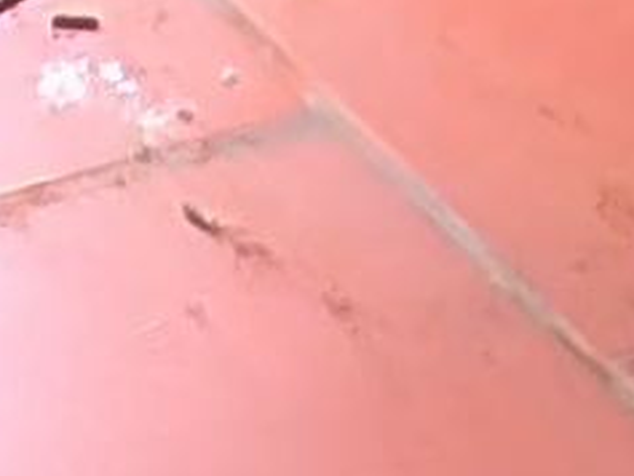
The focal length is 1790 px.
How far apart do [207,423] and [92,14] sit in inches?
13.74

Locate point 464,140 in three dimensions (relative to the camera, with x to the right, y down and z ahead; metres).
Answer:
(0.089, -0.060, 1.128)

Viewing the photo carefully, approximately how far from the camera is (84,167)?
3.417 ft

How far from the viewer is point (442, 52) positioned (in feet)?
3.916

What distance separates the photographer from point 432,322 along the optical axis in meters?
0.986

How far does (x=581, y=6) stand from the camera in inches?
49.93

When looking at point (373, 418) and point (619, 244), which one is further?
point (619, 244)

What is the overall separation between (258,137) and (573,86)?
222 millimetres

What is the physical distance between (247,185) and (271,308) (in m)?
0.102

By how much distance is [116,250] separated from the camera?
39.02 inches

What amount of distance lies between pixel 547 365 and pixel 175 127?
277 mm

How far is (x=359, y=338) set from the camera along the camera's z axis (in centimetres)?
97.2

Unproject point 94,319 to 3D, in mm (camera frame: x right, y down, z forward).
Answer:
(-116, 43, 932)

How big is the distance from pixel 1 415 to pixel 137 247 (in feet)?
0.517

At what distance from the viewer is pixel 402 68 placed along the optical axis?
46.19 inches

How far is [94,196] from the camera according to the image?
40.49 inches

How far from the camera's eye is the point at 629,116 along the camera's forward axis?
1173 mm

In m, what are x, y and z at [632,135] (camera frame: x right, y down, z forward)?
(0.195, -0.064, 1.159)

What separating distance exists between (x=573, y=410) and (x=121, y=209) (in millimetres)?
277
